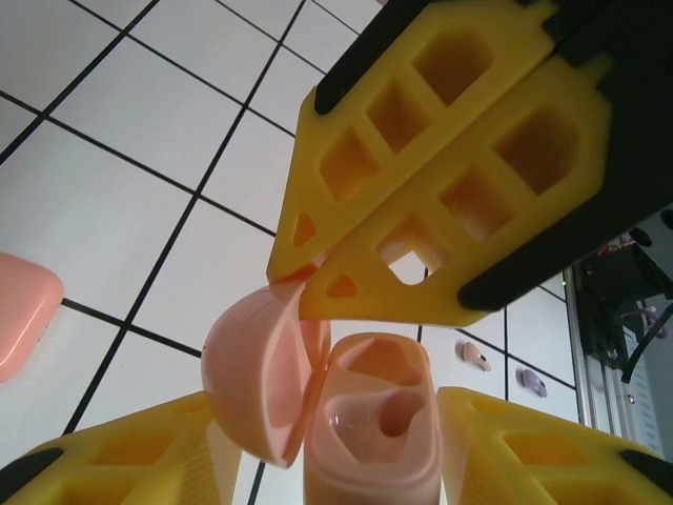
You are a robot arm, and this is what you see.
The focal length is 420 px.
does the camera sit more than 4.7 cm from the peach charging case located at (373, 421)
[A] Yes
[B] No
[A] Yes
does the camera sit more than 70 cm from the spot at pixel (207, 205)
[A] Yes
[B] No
[B] No
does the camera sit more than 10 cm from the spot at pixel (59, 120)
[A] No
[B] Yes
[B] Yes
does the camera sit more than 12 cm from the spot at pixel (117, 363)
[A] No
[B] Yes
[B] Yes
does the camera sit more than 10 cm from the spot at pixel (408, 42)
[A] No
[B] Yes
[A] No
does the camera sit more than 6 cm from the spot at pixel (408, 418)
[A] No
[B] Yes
[B] Yes
